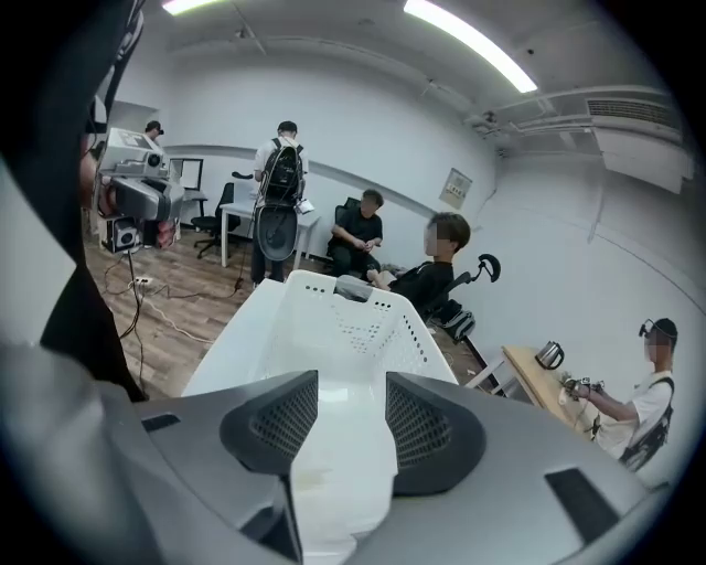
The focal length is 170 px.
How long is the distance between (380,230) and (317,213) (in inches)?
41.13

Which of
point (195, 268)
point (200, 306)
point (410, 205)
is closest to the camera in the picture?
point (200, 306)

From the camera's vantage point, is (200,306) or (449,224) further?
(200,306)

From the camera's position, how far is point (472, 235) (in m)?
2.509

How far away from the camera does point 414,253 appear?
2.833m

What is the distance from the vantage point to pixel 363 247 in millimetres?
1860

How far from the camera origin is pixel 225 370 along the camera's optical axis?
0.296 m

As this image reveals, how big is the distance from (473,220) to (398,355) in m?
3.274

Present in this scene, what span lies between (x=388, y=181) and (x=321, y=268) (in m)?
1.680

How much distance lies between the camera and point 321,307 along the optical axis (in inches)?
13.44

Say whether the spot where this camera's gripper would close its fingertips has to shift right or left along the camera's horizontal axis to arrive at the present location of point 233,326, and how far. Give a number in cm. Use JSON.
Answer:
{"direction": "left", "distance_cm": 31.1}

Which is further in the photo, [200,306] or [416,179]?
[416,179]

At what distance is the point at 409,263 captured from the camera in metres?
2.934

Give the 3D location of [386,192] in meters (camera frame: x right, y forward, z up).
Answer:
(0.551, 2.287, 1.467)

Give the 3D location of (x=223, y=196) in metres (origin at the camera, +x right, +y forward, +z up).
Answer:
(-1.888, 1.944, 1.380)

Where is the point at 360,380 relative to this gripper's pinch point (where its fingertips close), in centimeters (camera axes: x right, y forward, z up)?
(3.5, 32.6, -20.0)

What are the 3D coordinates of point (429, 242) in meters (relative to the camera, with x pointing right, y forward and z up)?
(0.464, 0.901, 0.276)

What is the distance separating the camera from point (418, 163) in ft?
6.624

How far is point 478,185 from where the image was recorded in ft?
7.000

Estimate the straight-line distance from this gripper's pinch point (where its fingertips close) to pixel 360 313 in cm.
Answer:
25.7

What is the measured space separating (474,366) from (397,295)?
242.4 cm

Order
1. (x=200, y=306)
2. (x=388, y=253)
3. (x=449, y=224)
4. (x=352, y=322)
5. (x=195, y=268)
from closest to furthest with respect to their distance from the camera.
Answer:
(x=352, y=322), (x=449, y=224), (x=200, y=306), (x=195, y=268), (x=388, y=253)

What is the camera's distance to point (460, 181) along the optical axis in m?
2.124

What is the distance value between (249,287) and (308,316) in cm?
169.7

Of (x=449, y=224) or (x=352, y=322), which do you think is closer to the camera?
(x=352, y=322)

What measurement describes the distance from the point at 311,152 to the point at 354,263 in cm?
168.5

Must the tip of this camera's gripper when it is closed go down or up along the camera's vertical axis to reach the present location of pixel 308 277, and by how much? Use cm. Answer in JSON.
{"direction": "up", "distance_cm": 7.5}
